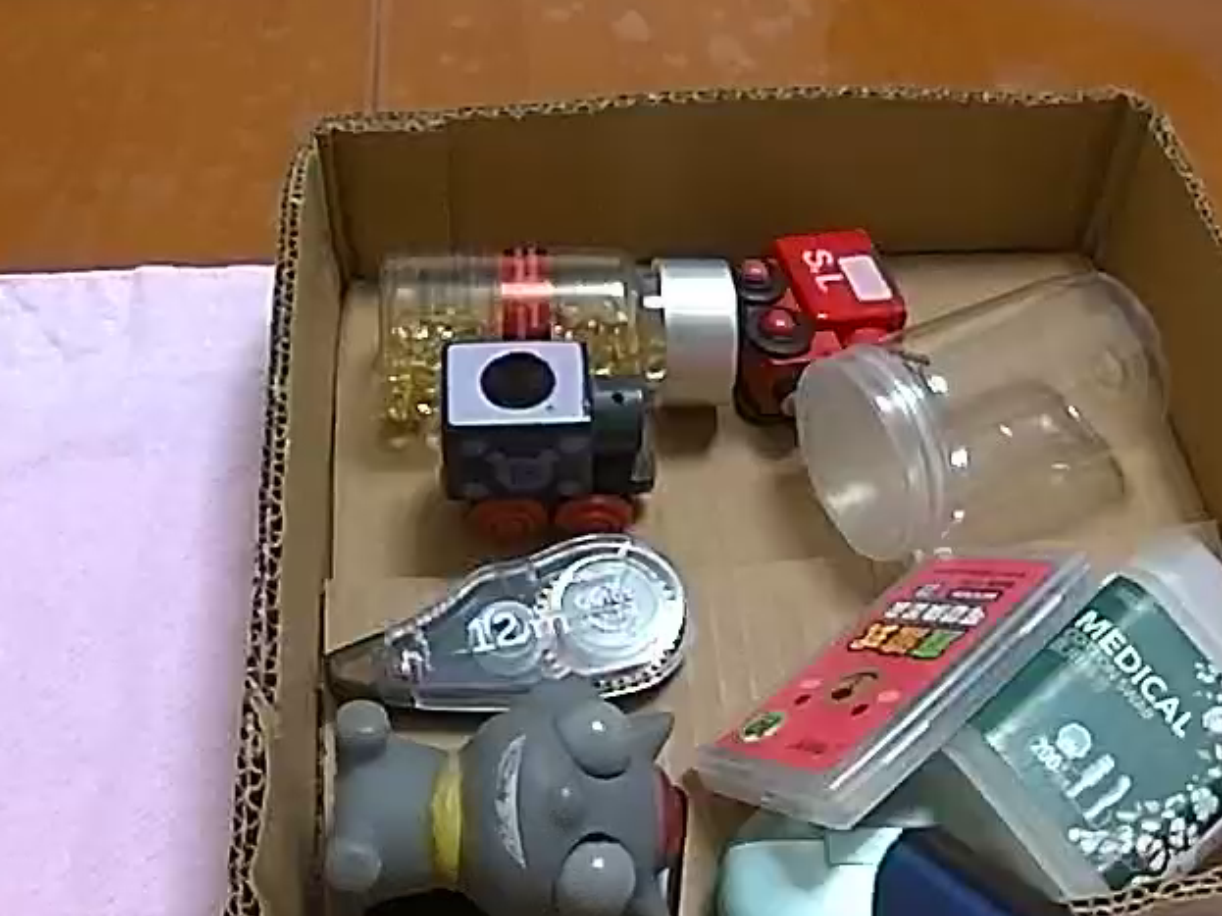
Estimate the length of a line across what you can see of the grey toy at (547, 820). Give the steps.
Actual size ≈ 7.0 cm
Opposite edges: (330, 820), (683, 820)
Size in the image = 683 - 330 = 353 px
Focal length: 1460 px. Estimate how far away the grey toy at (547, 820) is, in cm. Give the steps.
Distance = focal length * actual size / size in the image = 1460 * 7.0 / 353 = 29.0 cm
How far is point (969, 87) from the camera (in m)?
0.503
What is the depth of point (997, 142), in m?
0.396
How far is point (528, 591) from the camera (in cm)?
34.3
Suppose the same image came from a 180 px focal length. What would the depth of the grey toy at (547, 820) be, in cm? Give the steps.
Distance = focal length * actual size / size in the image = 180 * 7.0 / 353 = 3.6 cm
